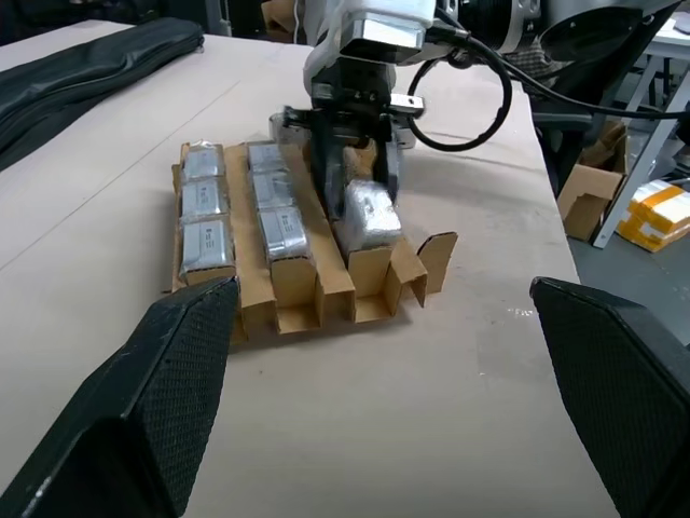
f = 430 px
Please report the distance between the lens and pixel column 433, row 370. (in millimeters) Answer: Maybe 227 millimeters.
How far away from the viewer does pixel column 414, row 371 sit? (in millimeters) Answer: It's roughly 226 millimeters from the lens.
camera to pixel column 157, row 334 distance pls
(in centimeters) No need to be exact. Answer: Roughly 7 centimeters from the viewpoint.
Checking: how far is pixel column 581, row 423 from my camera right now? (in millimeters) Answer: Estimated at 81 millimeters.
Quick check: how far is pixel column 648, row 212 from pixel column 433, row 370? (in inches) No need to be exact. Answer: That's roughly 65 inches.
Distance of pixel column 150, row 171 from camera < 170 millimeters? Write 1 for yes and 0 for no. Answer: 0
